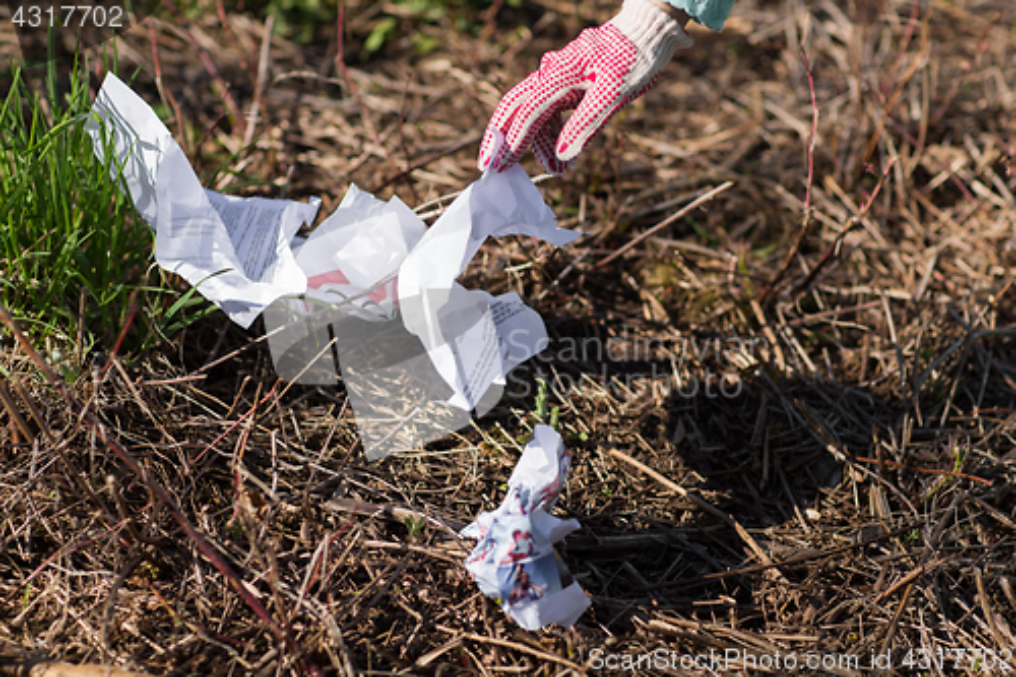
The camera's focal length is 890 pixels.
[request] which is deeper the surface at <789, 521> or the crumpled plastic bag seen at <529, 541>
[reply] The surface at <789, 521>.
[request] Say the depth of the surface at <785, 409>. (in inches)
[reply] About 34.4 inches.
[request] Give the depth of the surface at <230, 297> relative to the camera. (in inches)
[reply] It's about 30.0 inches away.
